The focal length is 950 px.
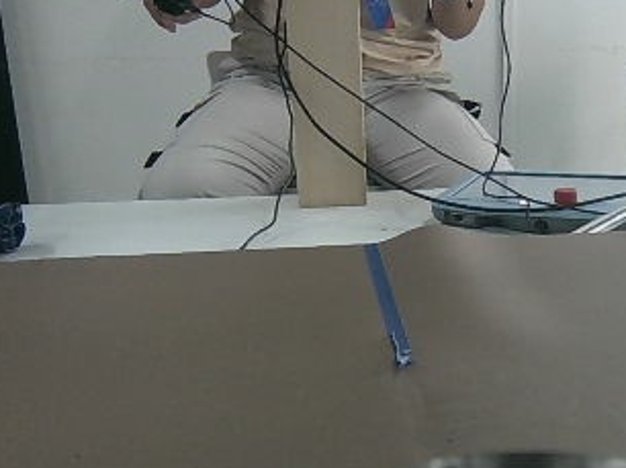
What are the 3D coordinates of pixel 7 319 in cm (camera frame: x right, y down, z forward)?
(-17.8, 5.2, 58.6)

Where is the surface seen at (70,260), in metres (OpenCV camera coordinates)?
(-0.172, 0.020, 0.715)

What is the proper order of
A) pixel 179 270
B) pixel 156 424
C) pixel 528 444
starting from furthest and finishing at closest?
1. pixel 179 270
2. pixel 156 424
3. pixel 528 444

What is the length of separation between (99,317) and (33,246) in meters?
0.636

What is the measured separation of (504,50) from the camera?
2585 millimetres

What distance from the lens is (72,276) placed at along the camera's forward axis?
67.2 cm

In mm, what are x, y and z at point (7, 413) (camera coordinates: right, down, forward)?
(-139, 83, 453)

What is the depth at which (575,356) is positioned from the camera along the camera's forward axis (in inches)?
18.72

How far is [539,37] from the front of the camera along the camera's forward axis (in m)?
2.586

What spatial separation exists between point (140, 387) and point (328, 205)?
0.853 m

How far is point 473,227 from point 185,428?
0.791 m

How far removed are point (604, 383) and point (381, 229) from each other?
75.7cm

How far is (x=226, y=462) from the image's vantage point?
38.9 centimetres

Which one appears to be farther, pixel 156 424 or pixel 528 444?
pixel 156 424

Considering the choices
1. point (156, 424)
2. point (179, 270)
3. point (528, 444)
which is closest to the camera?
point (528, 444)

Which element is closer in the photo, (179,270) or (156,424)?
(156,424)

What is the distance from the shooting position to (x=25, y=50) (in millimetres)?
2504

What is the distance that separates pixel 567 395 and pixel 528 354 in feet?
0.183

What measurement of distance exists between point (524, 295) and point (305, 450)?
23.1 cm

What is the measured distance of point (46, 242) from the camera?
3.943 ft

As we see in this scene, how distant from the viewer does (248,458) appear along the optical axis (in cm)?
39.2

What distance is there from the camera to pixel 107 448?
1.344 ft
